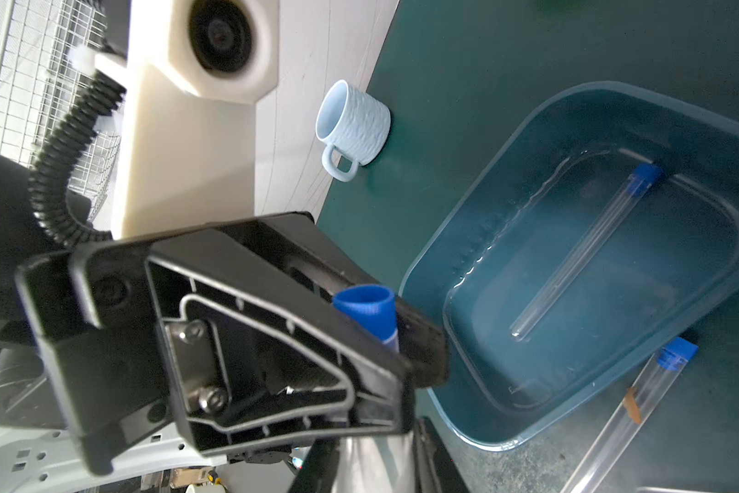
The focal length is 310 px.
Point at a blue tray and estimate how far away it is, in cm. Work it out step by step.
Position in the image: (710, 226)
Opposite edges: (508, 140), (660, 346)
Span in pixels = √((660 − 508)² + (346 − 140)²) = 256 px
Actual span ≈ 16.2 cm
Depth = focal length × actual span / span in pixels = 310 × 16.2 / 256 = 19.6 cm
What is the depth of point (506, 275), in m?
0.296
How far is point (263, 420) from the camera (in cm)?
9.9
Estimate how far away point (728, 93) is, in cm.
21.0
